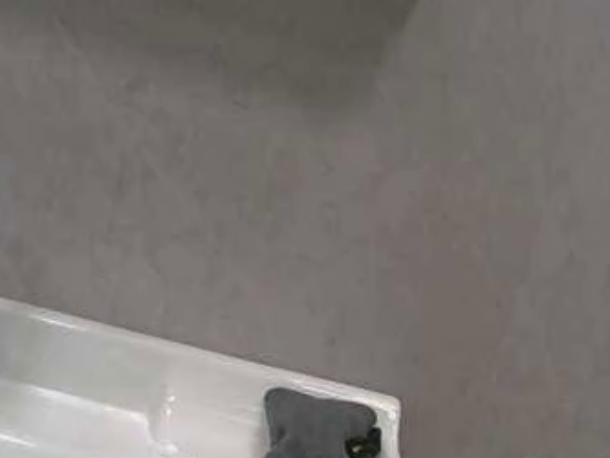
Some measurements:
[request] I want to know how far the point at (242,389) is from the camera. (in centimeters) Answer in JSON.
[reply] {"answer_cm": 64.7}
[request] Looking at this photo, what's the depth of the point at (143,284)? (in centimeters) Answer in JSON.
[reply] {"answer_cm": 66.3}
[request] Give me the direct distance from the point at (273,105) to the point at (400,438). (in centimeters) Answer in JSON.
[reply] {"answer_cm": 34.2}
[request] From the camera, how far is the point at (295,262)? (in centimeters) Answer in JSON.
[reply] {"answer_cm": 66.2}
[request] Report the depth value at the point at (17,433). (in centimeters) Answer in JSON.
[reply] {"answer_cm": 56.9}
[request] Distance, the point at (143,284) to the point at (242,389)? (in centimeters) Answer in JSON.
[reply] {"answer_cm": 13.3}
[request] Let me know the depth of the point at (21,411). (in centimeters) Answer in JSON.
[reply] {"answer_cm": 60.3}
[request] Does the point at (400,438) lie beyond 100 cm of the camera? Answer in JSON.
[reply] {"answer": false}
